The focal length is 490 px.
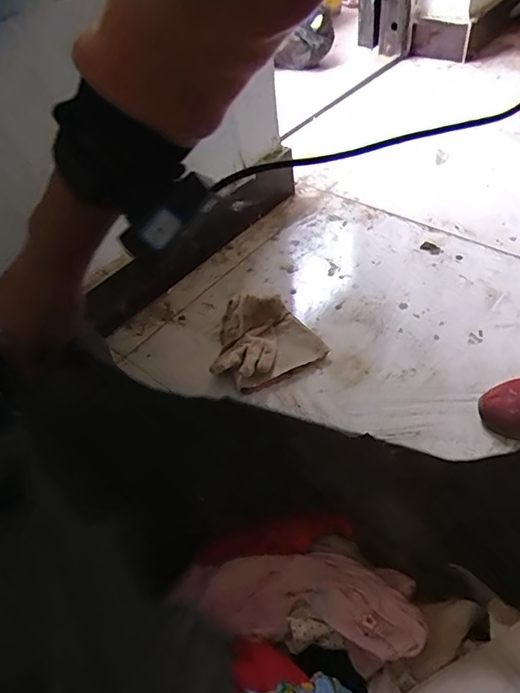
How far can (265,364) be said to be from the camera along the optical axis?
74.5cm

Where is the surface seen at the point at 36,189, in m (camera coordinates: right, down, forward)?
(-0.230, -0.162, 0.502)

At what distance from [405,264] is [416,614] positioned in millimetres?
625

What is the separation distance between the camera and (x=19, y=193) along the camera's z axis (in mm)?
480

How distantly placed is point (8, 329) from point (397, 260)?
708 millimetres

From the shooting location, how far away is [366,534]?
0.53 meters

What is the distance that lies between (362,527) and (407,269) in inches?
20.14

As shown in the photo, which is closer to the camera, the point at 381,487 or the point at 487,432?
the point at 381,487

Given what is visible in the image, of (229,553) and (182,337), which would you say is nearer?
(229,553)

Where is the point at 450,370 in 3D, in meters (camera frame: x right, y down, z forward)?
(0.283, 0.035, 0.725)

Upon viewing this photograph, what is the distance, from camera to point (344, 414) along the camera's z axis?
696 mm

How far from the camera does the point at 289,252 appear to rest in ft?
3.13

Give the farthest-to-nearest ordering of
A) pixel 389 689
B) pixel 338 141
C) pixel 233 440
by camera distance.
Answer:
pixel 338 141 > pixel 233 440 > pixel 389 689

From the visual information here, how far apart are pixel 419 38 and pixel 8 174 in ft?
4.75

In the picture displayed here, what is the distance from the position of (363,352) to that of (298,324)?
11.7 cm

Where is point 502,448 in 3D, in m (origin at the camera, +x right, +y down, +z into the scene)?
(0.317, 0.133, 0.638)

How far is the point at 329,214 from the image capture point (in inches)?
39.94

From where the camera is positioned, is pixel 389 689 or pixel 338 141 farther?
pixel 338 141

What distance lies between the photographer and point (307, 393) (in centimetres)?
72.8

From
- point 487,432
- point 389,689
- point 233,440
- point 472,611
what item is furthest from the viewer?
point 487,432

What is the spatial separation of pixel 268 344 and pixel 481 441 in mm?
332

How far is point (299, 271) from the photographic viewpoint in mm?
908

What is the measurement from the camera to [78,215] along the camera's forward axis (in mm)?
300
